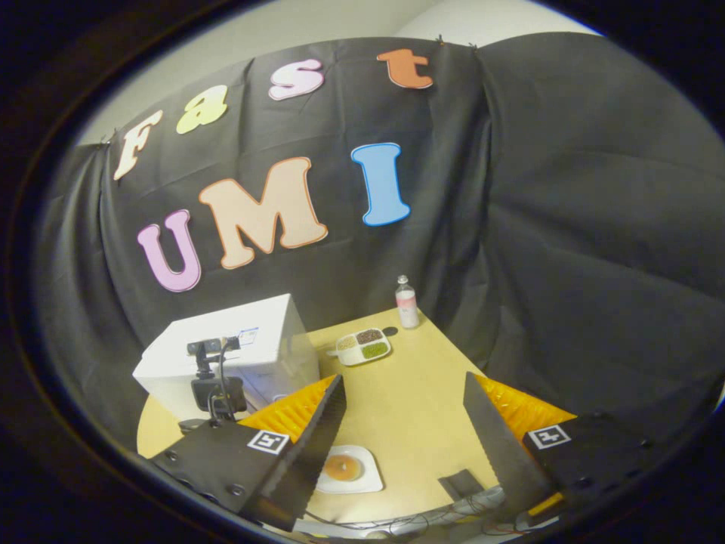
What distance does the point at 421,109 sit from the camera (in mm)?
672

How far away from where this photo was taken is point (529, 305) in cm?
72.6

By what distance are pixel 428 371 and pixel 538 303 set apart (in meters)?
0.50

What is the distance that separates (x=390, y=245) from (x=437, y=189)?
10.97 inches

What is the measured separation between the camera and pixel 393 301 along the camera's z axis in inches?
34.74

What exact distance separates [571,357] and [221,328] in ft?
3.53

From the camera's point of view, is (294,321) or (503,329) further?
(503,329)

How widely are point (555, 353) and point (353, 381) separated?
0.73 m

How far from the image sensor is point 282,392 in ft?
1.22

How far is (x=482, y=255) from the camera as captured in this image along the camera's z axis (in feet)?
2.90

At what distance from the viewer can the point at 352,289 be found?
2.749 feet

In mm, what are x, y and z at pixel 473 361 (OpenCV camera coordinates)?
(522, 497, 1003)

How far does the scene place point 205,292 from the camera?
2.389ft

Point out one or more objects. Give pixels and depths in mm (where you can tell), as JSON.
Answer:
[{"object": "white plate", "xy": [364, 477]}, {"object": "small bottle", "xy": [408, 301], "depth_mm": 717}, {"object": "microwave", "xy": [251, 350], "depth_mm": 392}, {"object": "compartment tray", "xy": [364, 346], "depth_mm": 710}]

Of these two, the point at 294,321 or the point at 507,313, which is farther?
the point at 507,313

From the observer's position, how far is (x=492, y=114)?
0.66 metres

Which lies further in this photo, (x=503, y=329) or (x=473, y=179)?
(x=503, y=329)

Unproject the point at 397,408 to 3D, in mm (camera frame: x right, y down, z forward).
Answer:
(67, 353, 465)
